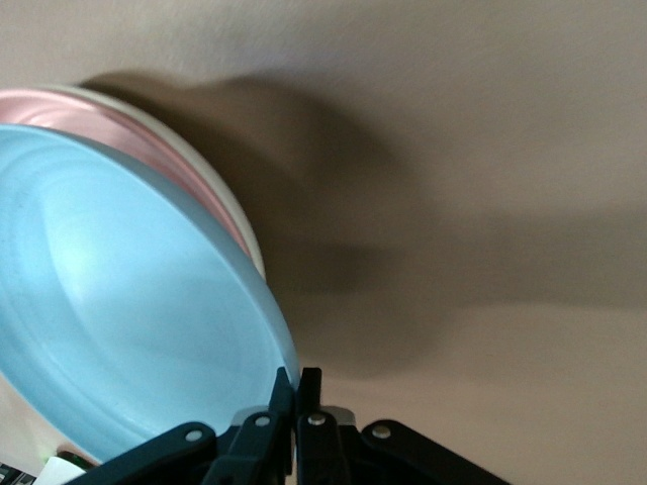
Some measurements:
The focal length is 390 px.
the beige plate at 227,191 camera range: 19.6cm.
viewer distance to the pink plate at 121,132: 19.2cm.
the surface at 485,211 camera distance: 17.8cm.
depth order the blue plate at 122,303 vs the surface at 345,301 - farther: The surface at 345,301.
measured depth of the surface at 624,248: 16.5cm.
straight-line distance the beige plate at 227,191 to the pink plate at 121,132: 5.9cm.
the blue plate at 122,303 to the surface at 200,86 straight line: 11.7cm.
